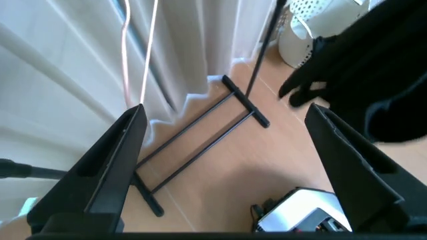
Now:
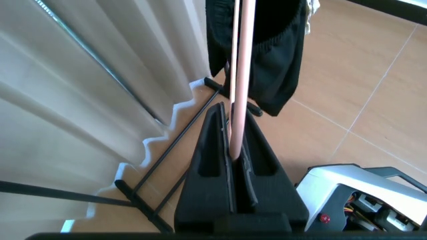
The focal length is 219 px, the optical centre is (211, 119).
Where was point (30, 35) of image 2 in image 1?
[92, 25]
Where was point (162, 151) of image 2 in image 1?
[168, 136]
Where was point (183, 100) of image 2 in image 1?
[197, 91]
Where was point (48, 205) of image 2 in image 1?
[54, 169]
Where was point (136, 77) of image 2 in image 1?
[169, 71]
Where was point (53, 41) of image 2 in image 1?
[112, 35]
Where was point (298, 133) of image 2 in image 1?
[296, 153]
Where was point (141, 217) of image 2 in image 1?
[136, 193]
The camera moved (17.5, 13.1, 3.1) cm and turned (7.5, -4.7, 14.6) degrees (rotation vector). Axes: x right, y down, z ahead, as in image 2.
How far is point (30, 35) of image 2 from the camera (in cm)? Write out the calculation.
In image 1: (92, 25)
Lens distortion: small
Corrected for the turn = (92, 25) rotated by (-7.5, 4.7, -14.6) degrees = (103, 88)
Disparity in x = 103 - 30 = 73 px
Pixels from centre = 103 - 211 = -108 px
Depth = (focal length * move right - pixels from centre * move ahead) / disparity = (219 * 17.5 - (-108) * 3.1) / 73 = (3832.5 - (-334.8)) / 73 = 4167.3 / 73 = 57.1 cm
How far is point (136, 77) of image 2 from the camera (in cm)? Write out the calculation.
In image 1: (169, 71)
Lens distortion: small
Corrected for the turn = (169, 71) rotated by (-7.5, 4.7, -14.6) degrees = (181, 110)
Disparity in x = 181 - 136 = 45 px
Pixels from centre = 181 - 211 = -30 px
Depth = (focal length * move right - pixels from centre * move ahead) / disparity = (219 * 17.5 - (-30) * 3.1) / 45 = (3832.5 - (-93)) / 45 = 3925.5 / 45 = 87.2 cm
